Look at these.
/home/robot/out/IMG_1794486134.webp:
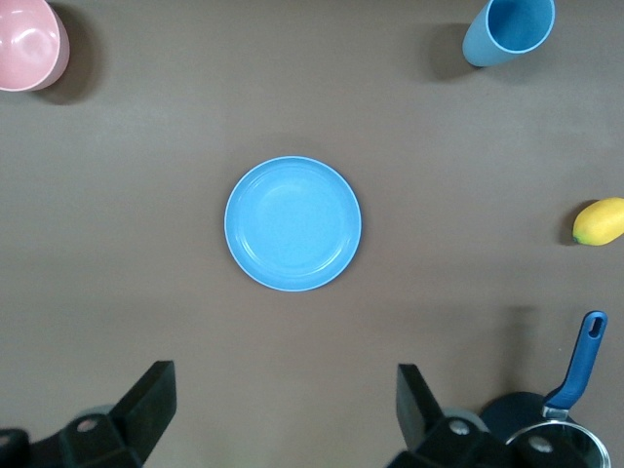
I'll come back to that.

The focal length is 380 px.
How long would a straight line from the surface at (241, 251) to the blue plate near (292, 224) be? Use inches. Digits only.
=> 3.4
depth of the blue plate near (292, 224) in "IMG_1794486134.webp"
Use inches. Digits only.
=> 22.4
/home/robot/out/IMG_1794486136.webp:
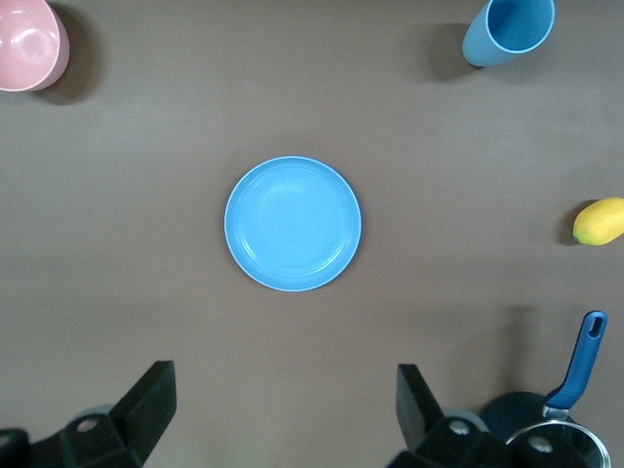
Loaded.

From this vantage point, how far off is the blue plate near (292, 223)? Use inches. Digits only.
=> 22.3
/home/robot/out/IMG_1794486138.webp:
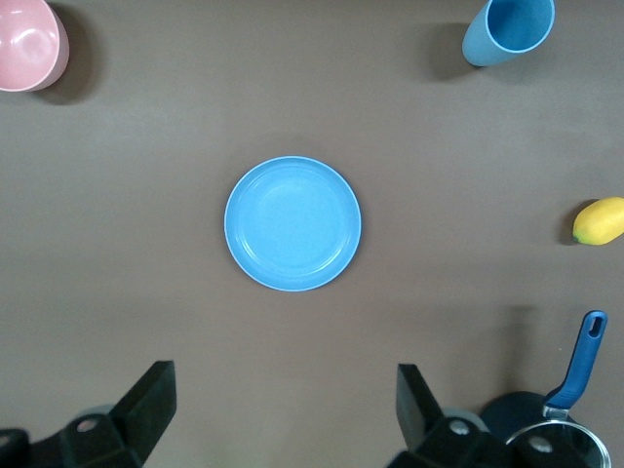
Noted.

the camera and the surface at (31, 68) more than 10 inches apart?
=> yes
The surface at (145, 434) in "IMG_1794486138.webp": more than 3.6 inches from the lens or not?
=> yes
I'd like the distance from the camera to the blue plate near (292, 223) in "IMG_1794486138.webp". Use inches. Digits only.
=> 22.4
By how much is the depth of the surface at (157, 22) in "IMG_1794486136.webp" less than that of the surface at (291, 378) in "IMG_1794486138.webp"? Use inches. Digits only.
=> 3.3
